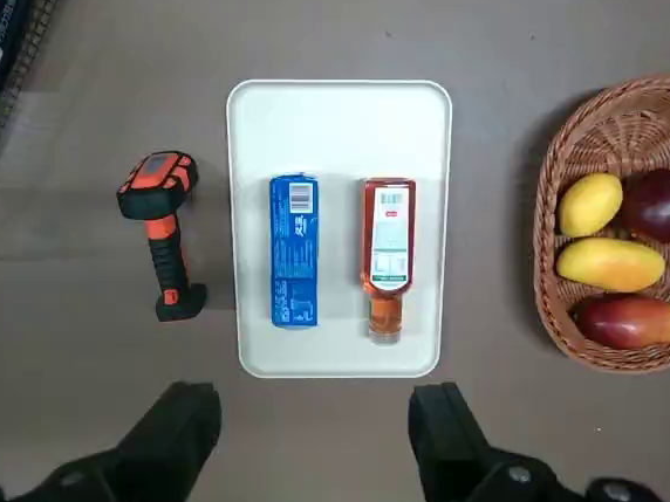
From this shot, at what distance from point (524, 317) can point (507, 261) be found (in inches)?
3.21

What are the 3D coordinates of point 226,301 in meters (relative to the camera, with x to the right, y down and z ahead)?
(-0.141, 0.066, 0.593)

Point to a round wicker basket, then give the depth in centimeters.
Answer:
(552,211), 50.2 centimeters

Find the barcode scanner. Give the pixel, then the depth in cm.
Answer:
(162, 228), 49.2 cm

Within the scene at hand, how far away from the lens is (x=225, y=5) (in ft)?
1.70

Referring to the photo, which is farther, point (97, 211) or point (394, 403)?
point (394, 403)

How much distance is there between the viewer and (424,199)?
559 mm

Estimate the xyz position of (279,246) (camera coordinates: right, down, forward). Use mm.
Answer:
(-63, -5, 518)

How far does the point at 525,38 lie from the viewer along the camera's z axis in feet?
1.70

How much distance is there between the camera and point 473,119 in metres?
0.54

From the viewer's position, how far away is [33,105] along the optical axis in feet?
1.79

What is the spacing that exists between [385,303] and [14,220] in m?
0.48

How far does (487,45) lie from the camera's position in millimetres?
519

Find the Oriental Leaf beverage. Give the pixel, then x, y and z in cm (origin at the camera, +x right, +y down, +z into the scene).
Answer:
[389,248], at (6.1, -0.3, 51.1)

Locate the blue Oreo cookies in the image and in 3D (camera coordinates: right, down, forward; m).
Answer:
[295,251], at (-0.045, 0.000, 0.518)

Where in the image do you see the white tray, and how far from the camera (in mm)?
(339,108), 538 mm

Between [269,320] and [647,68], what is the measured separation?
21.74 inches

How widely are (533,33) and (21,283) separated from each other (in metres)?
0.71

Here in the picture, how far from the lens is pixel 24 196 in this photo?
56.8 centimetres

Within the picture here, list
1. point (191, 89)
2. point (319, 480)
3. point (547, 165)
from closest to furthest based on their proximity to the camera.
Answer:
point (547, 165), point (191, 89), point (319, 480)

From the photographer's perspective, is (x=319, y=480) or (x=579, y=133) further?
(x=319, y=480)

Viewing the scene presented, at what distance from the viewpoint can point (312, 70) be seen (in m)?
0.53
